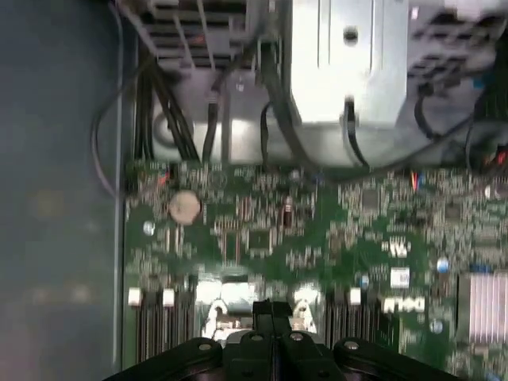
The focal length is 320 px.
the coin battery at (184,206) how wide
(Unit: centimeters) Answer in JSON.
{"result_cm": 2.0}
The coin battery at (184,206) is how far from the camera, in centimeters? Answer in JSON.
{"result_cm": 20.2}
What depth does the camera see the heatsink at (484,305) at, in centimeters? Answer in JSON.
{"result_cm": 20.6}
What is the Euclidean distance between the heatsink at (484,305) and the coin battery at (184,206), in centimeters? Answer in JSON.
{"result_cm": 20.9}
